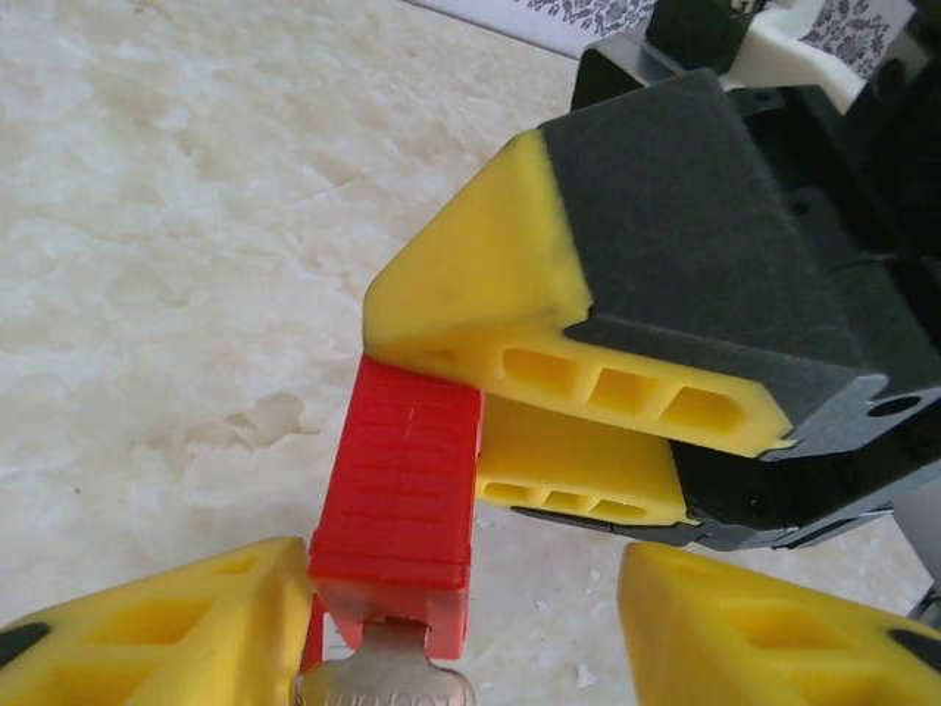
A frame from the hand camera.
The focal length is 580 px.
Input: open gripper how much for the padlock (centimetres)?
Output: 1.9 centimeters.
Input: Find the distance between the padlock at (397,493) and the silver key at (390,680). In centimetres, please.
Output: 2.6 centimeters.
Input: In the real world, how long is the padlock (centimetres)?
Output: 3.5 centimeters.
